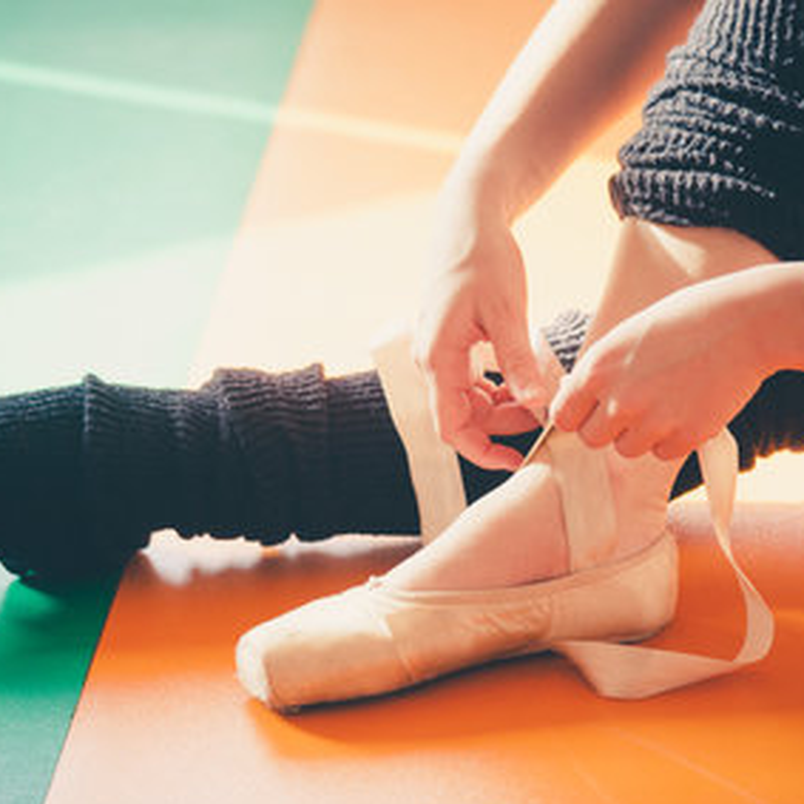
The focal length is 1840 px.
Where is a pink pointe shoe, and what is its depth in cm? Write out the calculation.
Location: (498, 617)
Edges: (237, 646), (731, 561)
Apparent span = √((731 − 237)² + (646 − 561)²) = 501 px
Real span ≈ 24.0 cm
Distance from the camera = focal length × real span ÷ apparent span = 1840 × 24.0 ÷ 501 = 88.1 cm
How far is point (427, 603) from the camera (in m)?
0.878
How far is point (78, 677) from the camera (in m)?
0.914
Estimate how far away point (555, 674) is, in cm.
90.8
